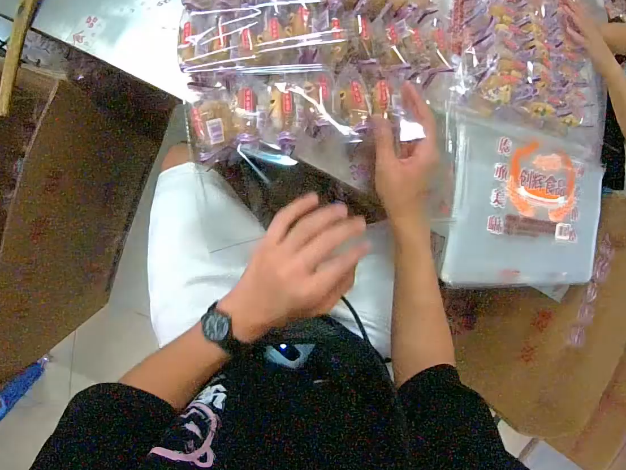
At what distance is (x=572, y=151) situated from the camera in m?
0.503

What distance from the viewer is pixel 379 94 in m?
0.382

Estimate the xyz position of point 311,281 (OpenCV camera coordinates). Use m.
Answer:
(-0.001, 0.040, 0.302)

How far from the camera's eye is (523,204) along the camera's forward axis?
493 millimetres

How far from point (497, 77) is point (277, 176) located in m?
0.340

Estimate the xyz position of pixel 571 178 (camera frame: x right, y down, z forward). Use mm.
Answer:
(483, -86, 511)

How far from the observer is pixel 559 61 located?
41.7cm

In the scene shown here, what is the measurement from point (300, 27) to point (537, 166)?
0.439m

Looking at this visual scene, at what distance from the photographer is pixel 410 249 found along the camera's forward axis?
376 millimetres

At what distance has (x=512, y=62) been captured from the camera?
412 millimetres

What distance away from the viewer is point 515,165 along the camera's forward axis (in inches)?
18.85

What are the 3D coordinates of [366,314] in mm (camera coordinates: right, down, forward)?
(82, 122, 520)

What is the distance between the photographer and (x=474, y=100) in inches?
18.28

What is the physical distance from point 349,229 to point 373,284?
25.8 centimetres

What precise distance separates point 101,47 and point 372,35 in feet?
1.172

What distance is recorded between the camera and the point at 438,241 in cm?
46.7

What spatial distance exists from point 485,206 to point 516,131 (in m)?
0.137
